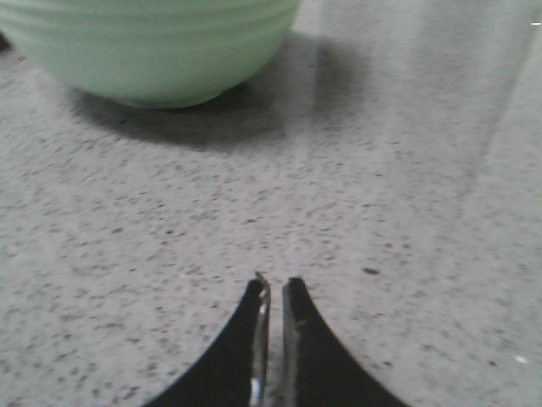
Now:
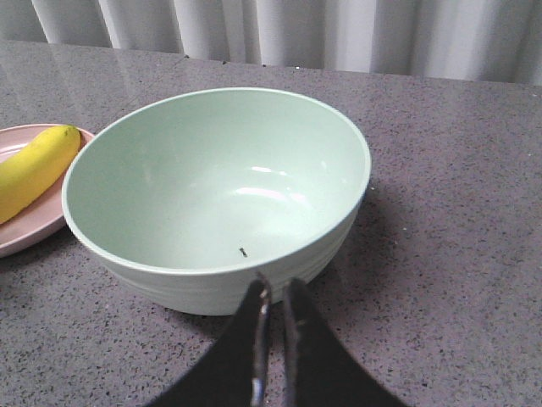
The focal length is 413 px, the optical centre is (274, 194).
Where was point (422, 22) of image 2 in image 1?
out of view
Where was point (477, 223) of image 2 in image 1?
[437, 69]
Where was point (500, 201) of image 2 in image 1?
[461, 57]
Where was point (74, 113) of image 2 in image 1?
out of view
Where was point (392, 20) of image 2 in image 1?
out of view
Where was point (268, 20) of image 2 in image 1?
out of view
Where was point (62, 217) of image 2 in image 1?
out of view
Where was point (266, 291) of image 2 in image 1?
on the gripper
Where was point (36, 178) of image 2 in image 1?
out of view
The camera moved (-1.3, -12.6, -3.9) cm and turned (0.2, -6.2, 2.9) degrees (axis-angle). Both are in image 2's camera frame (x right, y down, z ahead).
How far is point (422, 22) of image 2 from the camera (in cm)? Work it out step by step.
Match in image 1: out of view, so can't triangulate
Estimated depth ≈ 55.4 cm
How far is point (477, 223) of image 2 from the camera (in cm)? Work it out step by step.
Match in image 1: (437, 69)
Lens distortion: small
Without the rotation = (437, 69) rotated by (-0.2, 6.2, -2.9) degrees = (484, 55)
Disparity in y = 55 - 223 = -168 px
Pixels from centre = 55 - 194 = -139 px
Depth = (focal length · move down - pixels from centre · move ahead) / disparity = (413 · (-12.6) - (-139) · (-3.9)) / (-168) = (-5203.8 - 542.1) / (-168) = -5745.9 / (-168) = 34.2 cm
